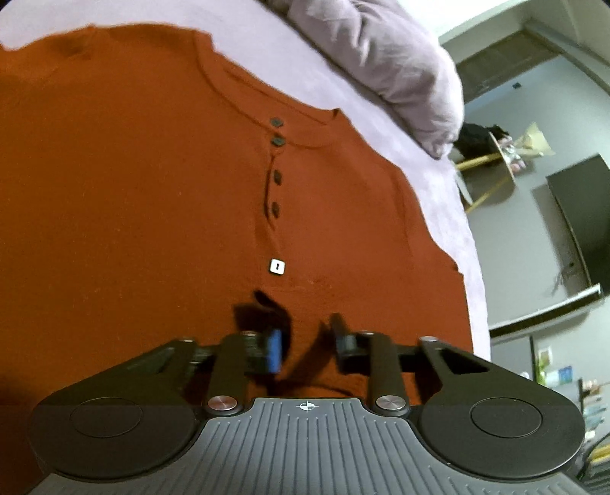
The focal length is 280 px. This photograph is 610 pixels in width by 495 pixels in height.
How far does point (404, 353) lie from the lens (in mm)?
92

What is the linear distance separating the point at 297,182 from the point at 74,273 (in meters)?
0.169

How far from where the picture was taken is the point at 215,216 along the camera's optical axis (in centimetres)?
15.6

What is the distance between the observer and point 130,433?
4.3 cm

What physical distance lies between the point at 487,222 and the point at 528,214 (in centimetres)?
34.4

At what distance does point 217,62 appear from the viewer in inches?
7.97

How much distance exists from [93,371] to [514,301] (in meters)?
1.998

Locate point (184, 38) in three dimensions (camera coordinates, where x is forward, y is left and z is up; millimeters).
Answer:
(179, 107, 187)

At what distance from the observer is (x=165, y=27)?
16.6 centimetres

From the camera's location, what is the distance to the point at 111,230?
111 mm

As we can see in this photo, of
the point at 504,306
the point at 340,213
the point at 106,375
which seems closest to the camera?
the point at 106,375

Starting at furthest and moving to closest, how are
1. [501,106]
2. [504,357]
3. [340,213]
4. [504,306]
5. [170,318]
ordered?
[501,106], [504,306], [504,357], [340,213], [170,318]

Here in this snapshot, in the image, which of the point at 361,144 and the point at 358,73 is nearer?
the point at 361,144

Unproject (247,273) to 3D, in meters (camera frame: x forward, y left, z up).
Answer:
(0.156, 0.033, -0.012)

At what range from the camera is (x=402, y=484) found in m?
0.036

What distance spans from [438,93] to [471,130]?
205.5cm

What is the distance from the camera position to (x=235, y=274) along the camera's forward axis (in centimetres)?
15.1

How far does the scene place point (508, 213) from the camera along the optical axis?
1.701 m

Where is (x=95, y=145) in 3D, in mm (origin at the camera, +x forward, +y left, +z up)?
(116, 116, 58)

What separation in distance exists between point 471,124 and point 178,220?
263.0 cm

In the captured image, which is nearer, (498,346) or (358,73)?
(358,73)

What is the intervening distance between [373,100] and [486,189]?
1.936 meters

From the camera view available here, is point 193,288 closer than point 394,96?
Yes
